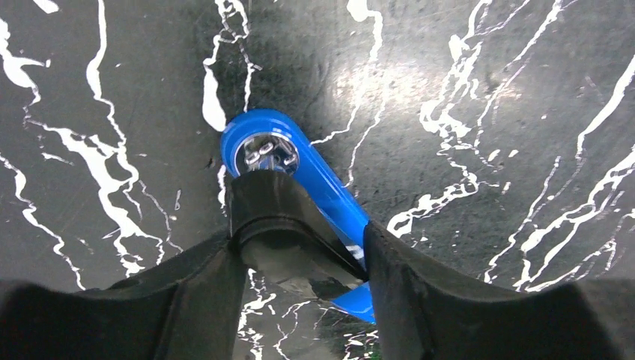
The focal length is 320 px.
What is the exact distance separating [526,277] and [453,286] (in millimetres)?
231

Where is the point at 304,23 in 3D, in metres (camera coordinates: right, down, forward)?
(-0.003, -0.061, 0.124)

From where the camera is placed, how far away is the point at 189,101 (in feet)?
0.44

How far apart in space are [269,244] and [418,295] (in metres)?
0.06

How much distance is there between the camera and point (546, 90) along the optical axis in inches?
6.14

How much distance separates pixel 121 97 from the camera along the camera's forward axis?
0.423ft

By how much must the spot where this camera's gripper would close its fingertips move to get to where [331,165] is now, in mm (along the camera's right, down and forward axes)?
(12, -27, 14)

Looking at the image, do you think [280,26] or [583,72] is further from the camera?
[583,72]

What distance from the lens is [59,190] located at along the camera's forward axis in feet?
0.49

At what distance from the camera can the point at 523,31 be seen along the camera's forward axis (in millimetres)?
138

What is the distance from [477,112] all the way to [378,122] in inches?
1.98

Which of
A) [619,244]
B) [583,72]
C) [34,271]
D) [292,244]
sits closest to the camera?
[292,244]

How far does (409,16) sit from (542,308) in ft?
0.40

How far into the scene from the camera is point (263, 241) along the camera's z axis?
111 mm

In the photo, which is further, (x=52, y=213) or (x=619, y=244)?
(x=619, y=244)

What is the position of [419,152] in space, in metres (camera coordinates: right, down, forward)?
(0.056, -0.016, 0.166)

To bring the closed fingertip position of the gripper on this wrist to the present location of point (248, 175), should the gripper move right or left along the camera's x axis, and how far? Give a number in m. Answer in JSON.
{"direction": "left", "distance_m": 0.022}

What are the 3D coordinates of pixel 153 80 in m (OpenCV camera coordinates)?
(-0.063, -0.041, 0.127)

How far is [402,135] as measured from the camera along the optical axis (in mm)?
159

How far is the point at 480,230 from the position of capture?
0.21 metres

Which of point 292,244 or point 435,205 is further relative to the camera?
point 435,205

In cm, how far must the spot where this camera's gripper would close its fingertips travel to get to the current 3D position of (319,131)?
4.2

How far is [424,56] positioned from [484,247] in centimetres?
14.6

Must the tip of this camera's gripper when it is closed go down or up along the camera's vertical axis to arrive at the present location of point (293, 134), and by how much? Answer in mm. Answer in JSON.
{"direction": "up", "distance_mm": 38}

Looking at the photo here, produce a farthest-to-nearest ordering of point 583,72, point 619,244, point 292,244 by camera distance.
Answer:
point 619,244
point 583,72
point 292,244

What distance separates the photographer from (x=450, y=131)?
0.16 meters

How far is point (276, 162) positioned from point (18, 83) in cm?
10.2
